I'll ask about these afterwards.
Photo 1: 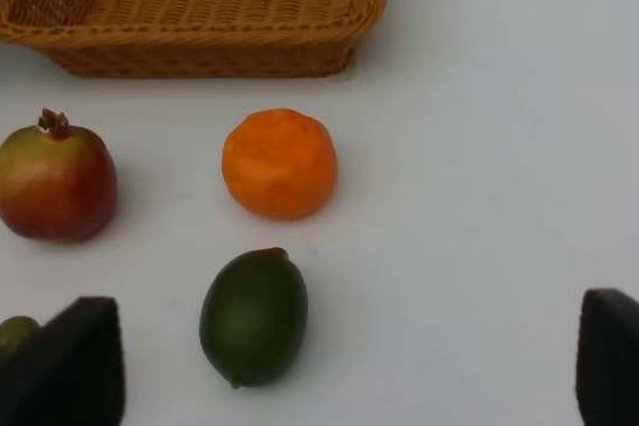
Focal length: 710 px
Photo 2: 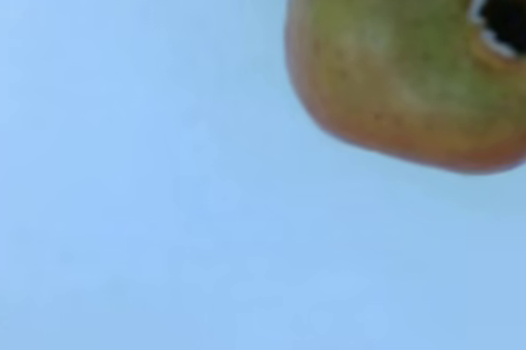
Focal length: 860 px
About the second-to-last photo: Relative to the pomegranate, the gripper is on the right.
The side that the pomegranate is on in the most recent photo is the right.
